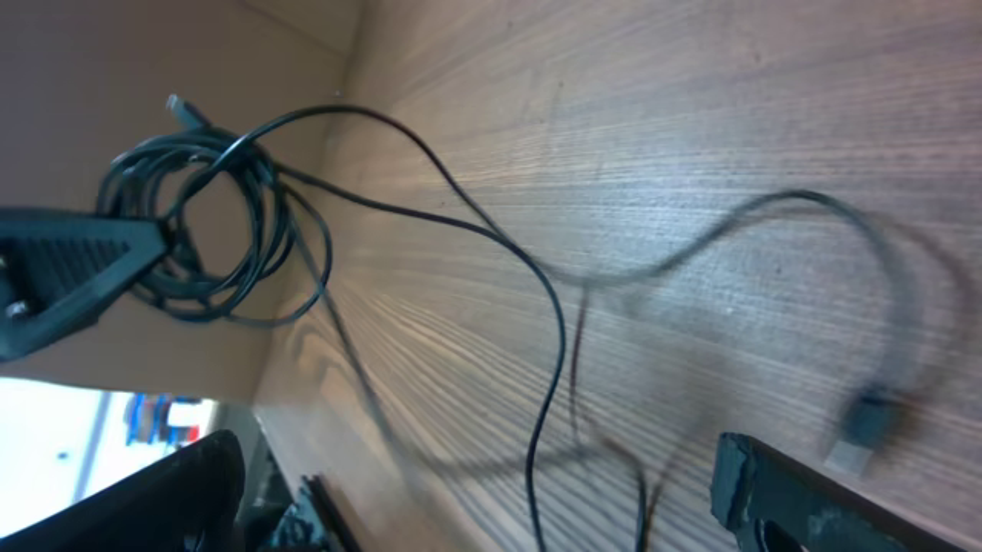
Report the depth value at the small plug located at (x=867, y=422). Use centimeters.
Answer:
17.9
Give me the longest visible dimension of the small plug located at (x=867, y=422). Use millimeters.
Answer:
34
